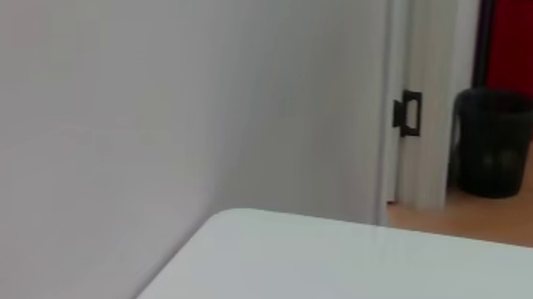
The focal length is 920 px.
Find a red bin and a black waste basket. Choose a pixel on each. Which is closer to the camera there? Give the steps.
Red bin: pixel (527, 18), depth ~ 286.7 cm
Black waste basket: pixel (494, 142), depth ~ 253.2 cm
Comparison: 253.2 < 286.7
Closer to the camera: black waste basket
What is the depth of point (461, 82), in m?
2.626
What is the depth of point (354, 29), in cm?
123.6
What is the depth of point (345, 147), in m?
1.272
